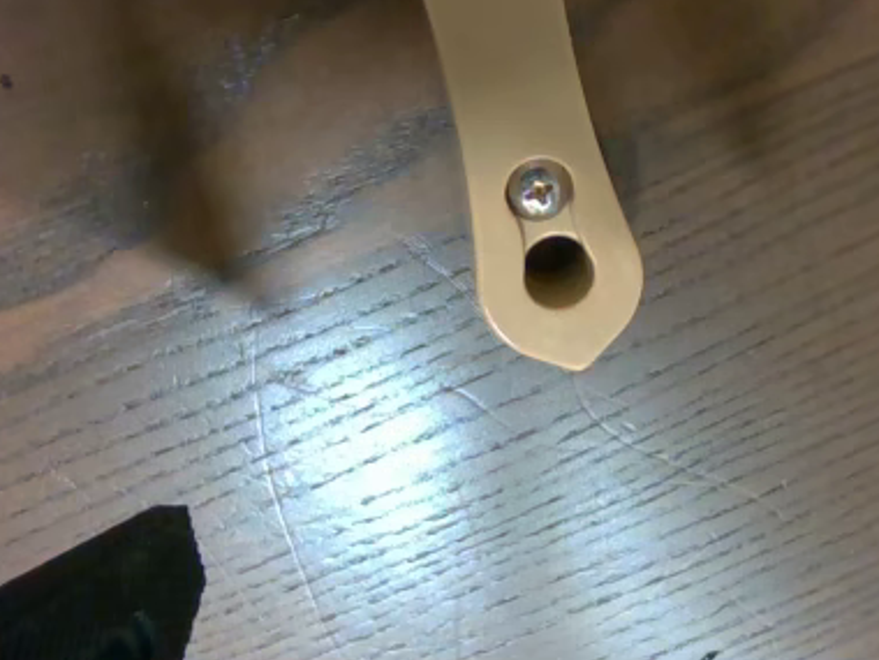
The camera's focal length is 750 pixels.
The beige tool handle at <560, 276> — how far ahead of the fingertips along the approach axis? 3.3cm
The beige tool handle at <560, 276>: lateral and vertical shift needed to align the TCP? 0.1cm right and 2.6cm up
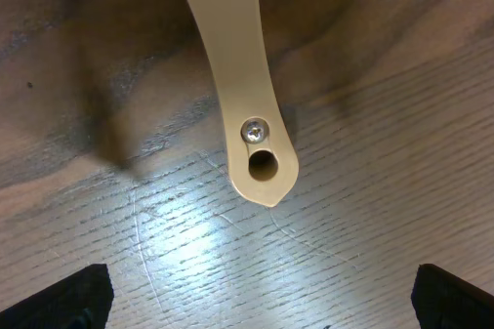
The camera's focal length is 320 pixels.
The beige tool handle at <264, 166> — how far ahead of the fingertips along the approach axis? 3.3cm
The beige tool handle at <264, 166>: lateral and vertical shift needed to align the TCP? 0.1cm right and 2.6cm up
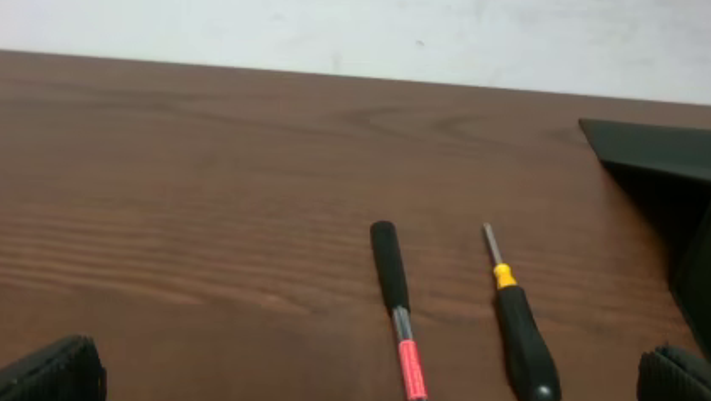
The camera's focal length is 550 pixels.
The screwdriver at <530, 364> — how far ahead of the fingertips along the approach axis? 13.8cm
